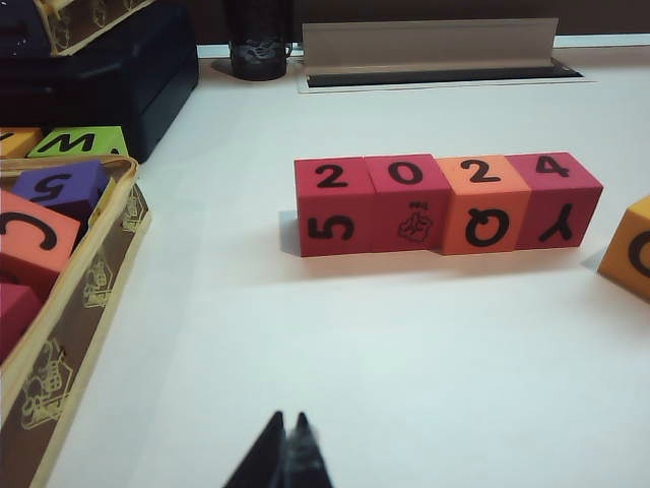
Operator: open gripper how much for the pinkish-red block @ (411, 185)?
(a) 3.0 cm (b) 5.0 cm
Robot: b
